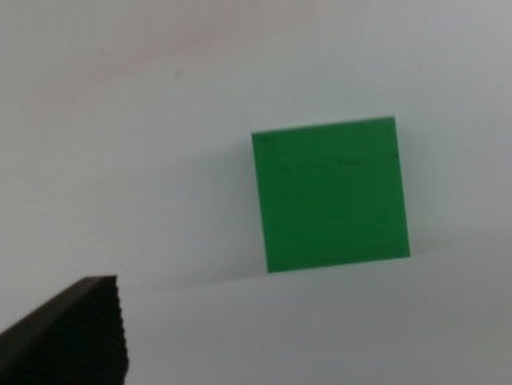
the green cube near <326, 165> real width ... 5.0 centimetres
